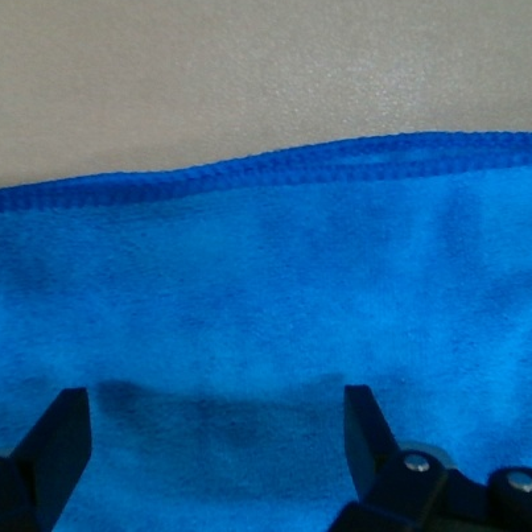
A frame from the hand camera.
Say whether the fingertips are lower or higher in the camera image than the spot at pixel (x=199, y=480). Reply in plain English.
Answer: In the camera image, the fingertips appear higher than the spot at pixel (x=199, y=480).
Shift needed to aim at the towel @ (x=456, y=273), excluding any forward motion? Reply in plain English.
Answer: 71mm to the right and 44mm up should do it.
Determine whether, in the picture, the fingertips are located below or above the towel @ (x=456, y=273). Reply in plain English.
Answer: The fingertips appear below the towel @ (x=456, y=273) in the picture.
